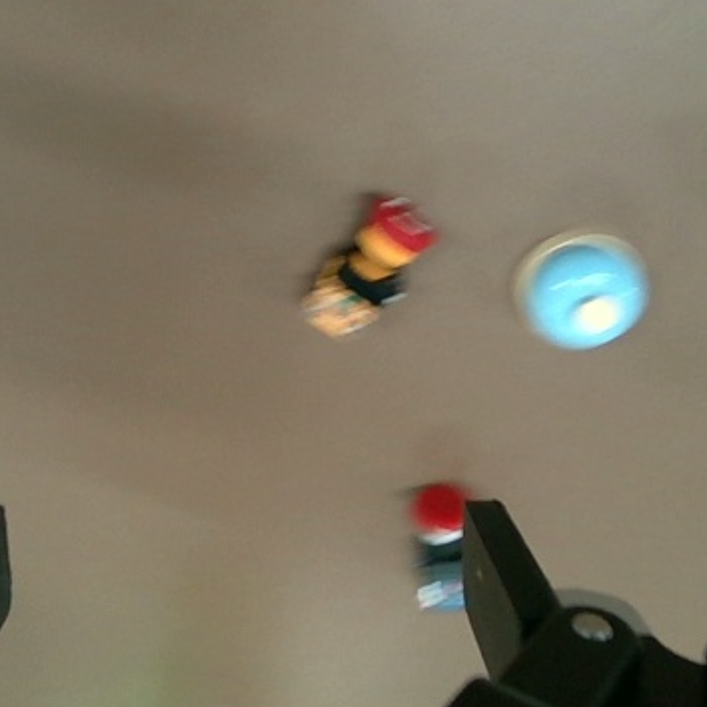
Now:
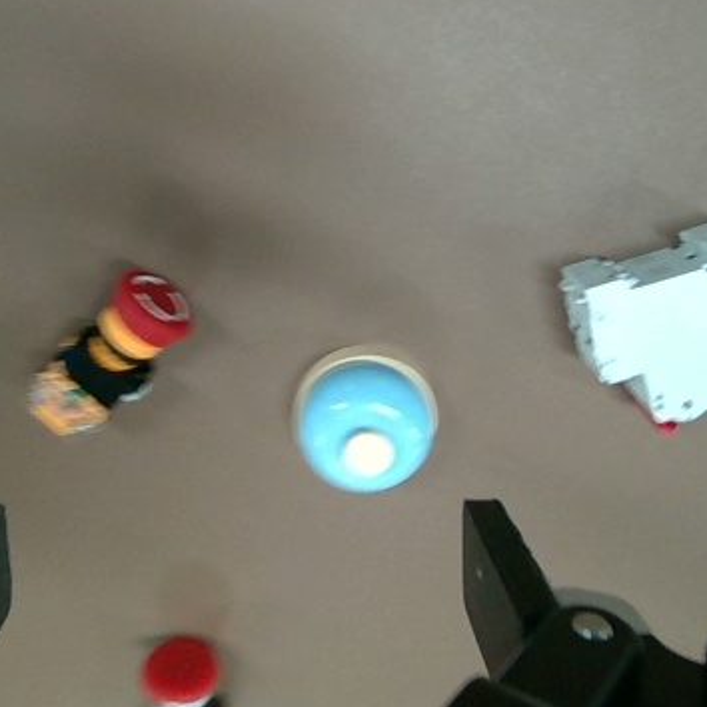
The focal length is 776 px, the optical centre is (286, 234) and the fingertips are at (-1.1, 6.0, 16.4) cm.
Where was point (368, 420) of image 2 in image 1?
[589, 291]
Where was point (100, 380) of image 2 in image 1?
[367, 288]
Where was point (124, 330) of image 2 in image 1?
[383, 246]
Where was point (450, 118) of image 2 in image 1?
[630, 35]
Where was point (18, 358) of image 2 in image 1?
[289, 281]
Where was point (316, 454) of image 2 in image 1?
[547, 323]
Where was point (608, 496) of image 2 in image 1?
out of view
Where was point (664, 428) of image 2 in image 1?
out of view
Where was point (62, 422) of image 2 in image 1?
[335, 326]
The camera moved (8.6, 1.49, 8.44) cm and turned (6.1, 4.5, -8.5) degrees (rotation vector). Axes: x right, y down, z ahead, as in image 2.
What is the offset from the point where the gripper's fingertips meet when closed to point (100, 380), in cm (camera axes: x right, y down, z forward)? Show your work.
In image 1: (367, 288)
Lens distortion: small
Without the rotation = (367, 288) rotated by (-6.1, -4.5, 8.5) degrees = (292, 378)
Parallax in x = 292 - 100 = 192 px
Pixels from centre = 292 - 286 = 6 px
Depth = (focal length * move right - pixels from centre * move ahead) / parallax = (776 * 8.6 - 6 * 8.44) / 192 = (6673.6 - 50.64) / 192 = 6622.96 / 192 = 34.5 cm
Right of the camera = (x - centre x) * depth / focal length = (100 - 286) * 34.5 / 776 = -8.3 cm
Down from the camera = (y - centre y) * depth / focal length = (380 - 234) * 34.5 / 776 = 6.5 cm
Offset = (right, down, depth) - fingertips = (-8.3, 6.5, 34.5) - (-1.1, 6.0, 16.4) = (-7.2, 0.5, 18.1) cm
Is that point where the fingertips would close? no
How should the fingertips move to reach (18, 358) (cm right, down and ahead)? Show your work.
In image 1: (289, 281)
Lens distortion: small
Without the rotation = (289, 281) rotated by (-6.1, -4.5, 8.5) degrees = (214, 360)
Parallax in x = 214 - 18 = 196 px
Pixels from centre = 214 - 286 = -72 px
Depth = (focal length * move right - pixels from centre * move ahead) / parallax = (776 * 8.6 - (-72) * 8.44) / 196 = (6673.6 - (-607.68)) / 196 = 7281.28 / 196 = 37.1 cm
Right of the camera = (x - centre x) * depth / focal length = (18 - 286) * 37.1 / 776 = -12.8 cm
Down from the camera = (y - centre y) * depth / focal length = (358 - 234) * 37.1 / 776 = 5.9 cm
Offset = (right, down, depth) - fingertips = (-12.8, 5.9, 37.1) - (-1.1, 6.0, 16.4) = (-11.7, -0.1, 20.7) cm
Is that point where the fingertips would close? no
